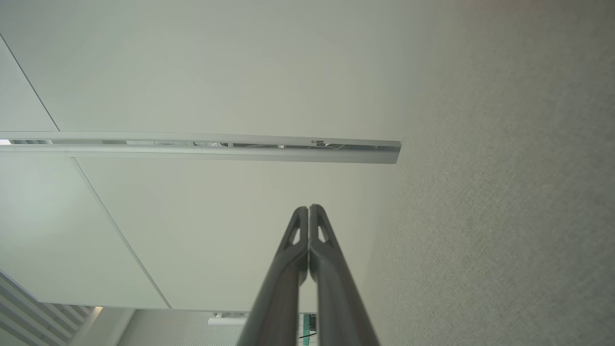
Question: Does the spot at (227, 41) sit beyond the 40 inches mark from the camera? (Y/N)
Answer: N

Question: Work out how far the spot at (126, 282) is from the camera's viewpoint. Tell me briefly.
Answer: It's about 43.9 inches away.

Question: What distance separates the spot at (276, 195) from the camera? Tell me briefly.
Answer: Estimated at 31.7 inches.

